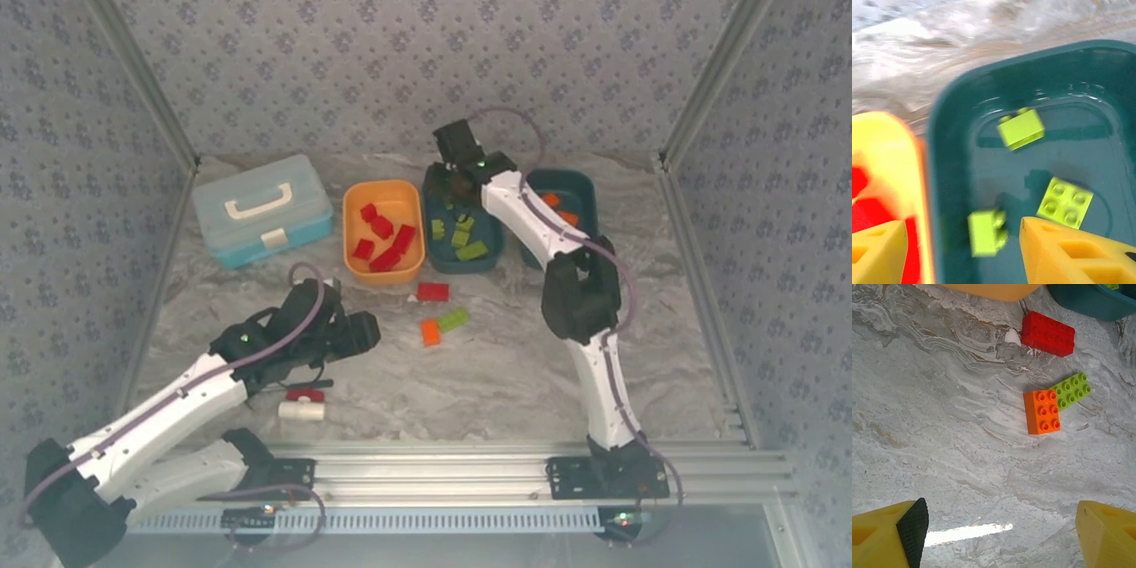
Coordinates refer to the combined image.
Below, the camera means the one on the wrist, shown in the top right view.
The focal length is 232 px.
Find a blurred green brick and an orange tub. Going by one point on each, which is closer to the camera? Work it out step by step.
Blurred green brick: pixel (988, 233), depth ≈ 18.1 cm
Orange tub: pixel (883, 142), depth ≈ 25.2 cm
Compare the depths: 18.1 < 25.2
Closer: blurred green brick
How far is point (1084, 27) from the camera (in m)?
0.22
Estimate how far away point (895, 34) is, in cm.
28.7
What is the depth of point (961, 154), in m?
0.22
